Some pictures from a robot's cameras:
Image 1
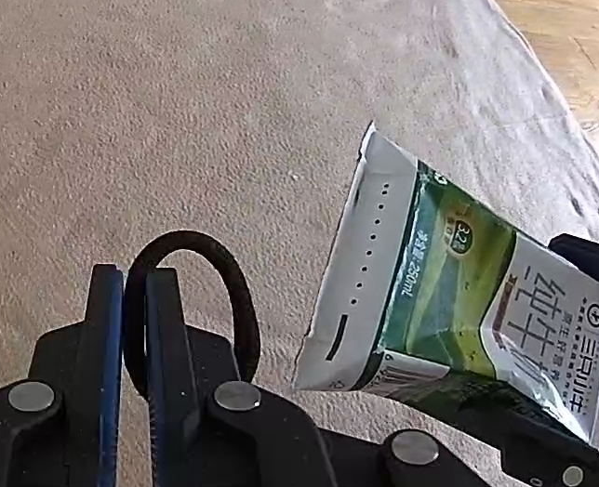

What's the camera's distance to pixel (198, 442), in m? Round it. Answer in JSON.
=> {"answer_m": 0.08}
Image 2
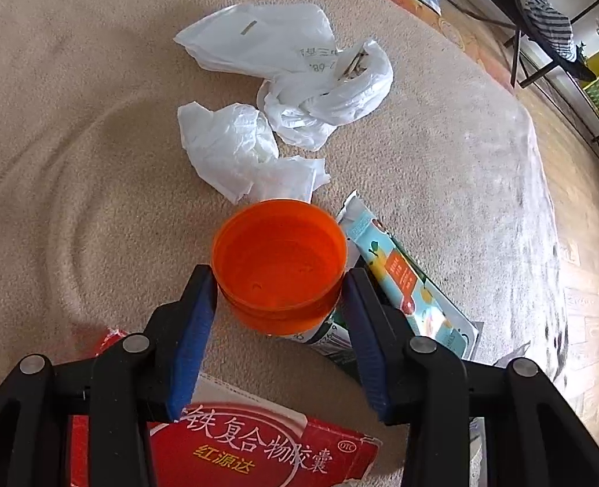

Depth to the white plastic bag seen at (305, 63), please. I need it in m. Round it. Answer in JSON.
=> {"answer_m": 0.18}
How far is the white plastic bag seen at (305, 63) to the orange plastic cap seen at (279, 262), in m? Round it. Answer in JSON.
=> {"answer_m": 0.12}
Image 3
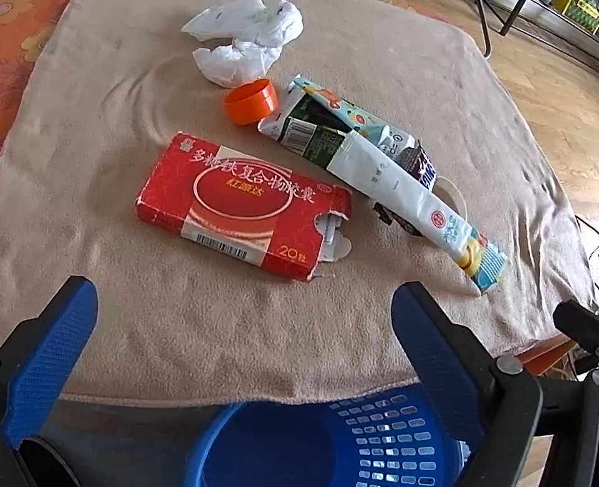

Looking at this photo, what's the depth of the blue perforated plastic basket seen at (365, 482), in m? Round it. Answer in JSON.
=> {"answer_m": 0.43}
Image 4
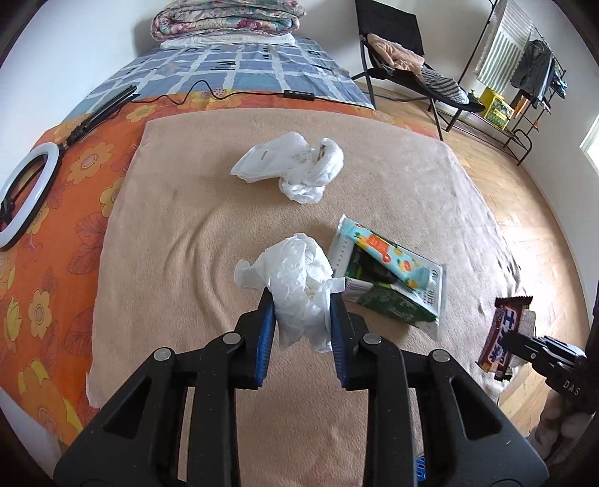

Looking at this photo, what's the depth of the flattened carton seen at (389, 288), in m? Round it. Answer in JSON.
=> {"answer_m": 0.19}
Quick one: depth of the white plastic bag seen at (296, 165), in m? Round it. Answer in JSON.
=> {"answer_m": 0.24}
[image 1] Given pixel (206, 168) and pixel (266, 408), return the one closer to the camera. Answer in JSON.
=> {"answer": "pixel (266, 408)"}
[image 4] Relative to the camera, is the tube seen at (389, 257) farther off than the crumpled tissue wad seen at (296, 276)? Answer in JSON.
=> {"answer": true}
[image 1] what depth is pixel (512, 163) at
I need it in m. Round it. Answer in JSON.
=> {"answer_m": 0.41}
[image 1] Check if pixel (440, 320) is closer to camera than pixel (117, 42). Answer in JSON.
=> {"answer": true}
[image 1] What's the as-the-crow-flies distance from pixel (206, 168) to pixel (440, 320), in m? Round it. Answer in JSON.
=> {"answer_m": 0.16}
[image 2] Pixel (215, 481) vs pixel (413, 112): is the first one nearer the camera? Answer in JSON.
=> {"answer": true}
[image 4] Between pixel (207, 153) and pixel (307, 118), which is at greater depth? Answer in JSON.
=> {"answer": "pixel (307, 118)"}
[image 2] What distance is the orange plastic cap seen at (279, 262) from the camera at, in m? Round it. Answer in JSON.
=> {"answer_m": 0.13}
